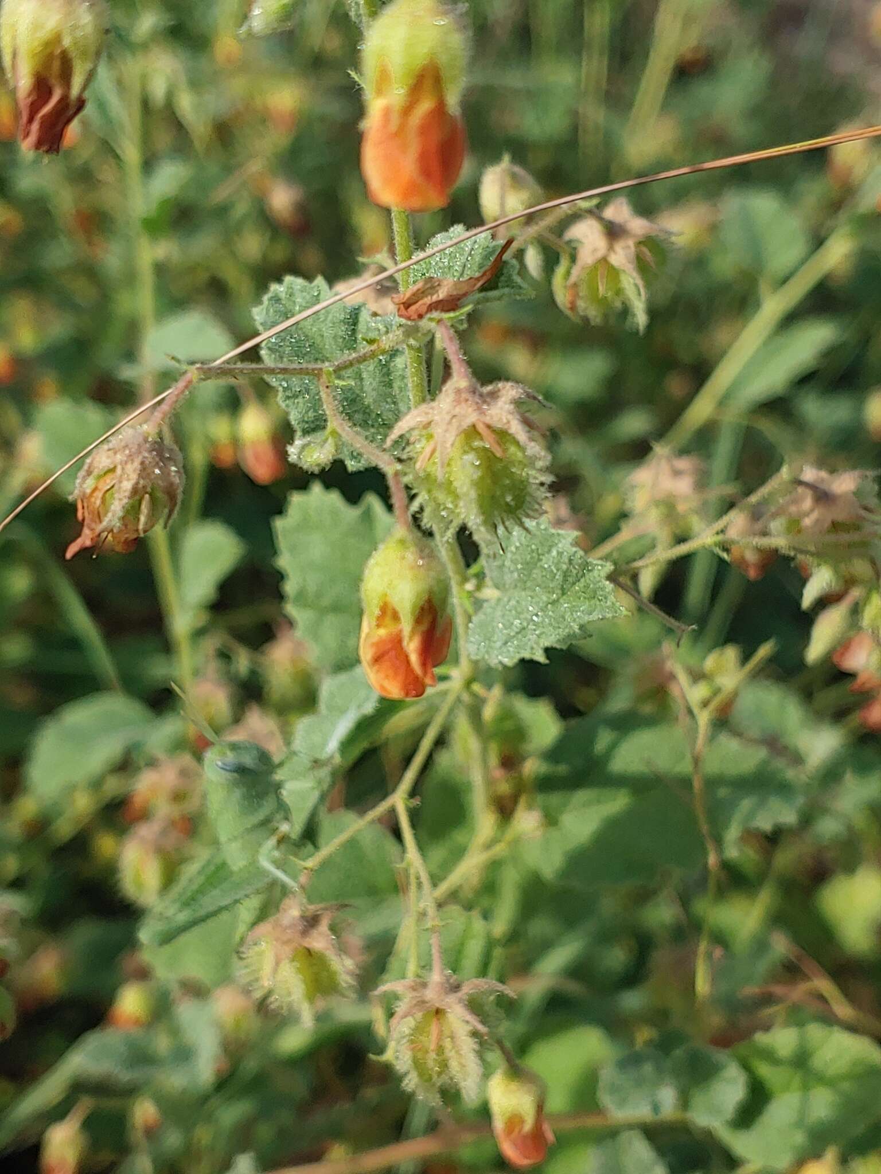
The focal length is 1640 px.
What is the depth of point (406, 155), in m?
0.10
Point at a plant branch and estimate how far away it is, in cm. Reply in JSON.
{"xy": [401, 786], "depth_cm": 13.5}
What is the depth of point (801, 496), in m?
0.13
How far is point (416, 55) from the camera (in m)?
0.11
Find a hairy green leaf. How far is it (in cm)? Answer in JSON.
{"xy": [327, 345], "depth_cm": 12.7}
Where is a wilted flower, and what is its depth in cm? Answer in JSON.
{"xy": [477, 456], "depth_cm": 10.8}
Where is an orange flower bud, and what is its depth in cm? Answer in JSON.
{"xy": [404, 617], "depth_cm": 11.4}
